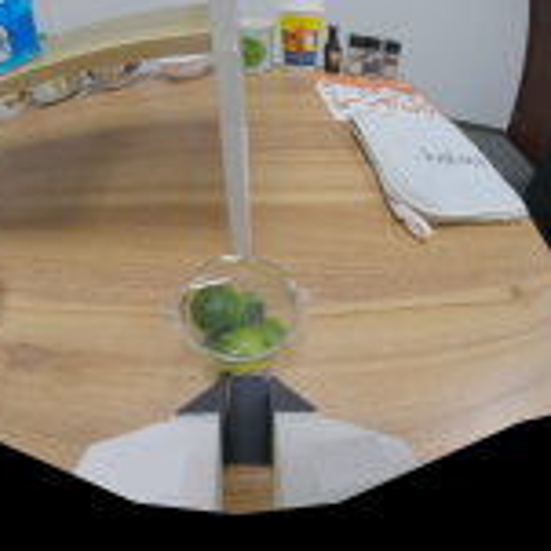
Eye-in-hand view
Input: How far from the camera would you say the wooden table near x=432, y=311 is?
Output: Estimated at 21.2 cm.
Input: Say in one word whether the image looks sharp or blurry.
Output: Blurry
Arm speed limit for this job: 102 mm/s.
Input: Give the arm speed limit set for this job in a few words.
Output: 102 mm/s
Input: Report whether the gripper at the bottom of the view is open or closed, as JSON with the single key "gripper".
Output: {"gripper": "open"}
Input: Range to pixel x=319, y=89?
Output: It's about 44.9 cm away.
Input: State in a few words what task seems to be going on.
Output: Handling a clear bowl of limes
